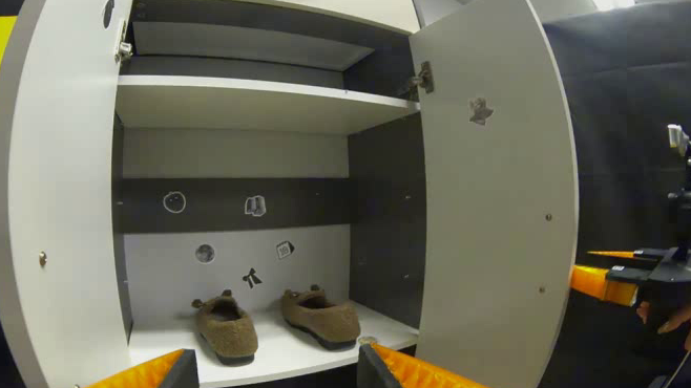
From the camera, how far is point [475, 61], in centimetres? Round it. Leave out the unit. 44
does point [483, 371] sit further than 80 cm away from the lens no
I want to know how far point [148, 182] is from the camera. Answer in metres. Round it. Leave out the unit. 0.56
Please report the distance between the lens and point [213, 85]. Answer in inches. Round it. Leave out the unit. 16
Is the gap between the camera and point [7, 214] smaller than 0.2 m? yes
